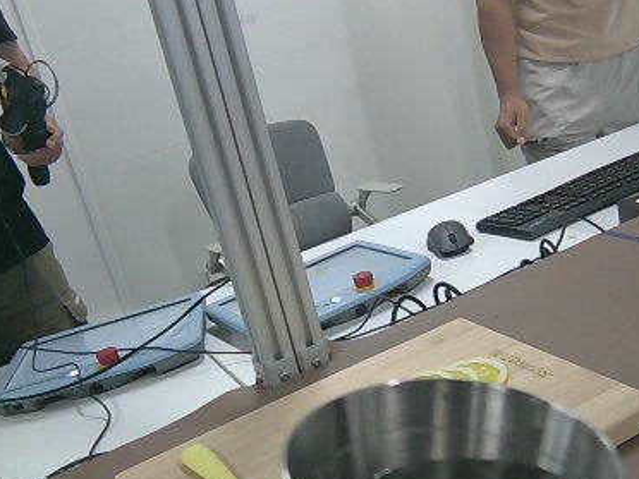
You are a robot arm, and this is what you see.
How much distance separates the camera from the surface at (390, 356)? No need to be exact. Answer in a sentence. Its depth is about 27 in.
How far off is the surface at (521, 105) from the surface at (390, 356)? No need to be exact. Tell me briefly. Around 51 in, point to point.
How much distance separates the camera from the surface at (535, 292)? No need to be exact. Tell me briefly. Roughly 31 in.
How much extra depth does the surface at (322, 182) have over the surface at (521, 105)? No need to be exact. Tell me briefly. Roughly 27 in.
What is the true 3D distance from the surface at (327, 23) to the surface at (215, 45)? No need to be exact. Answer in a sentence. They're about 90 in apart.
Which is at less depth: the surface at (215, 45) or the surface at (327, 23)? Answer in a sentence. The surface at (215, 45) sits closer.
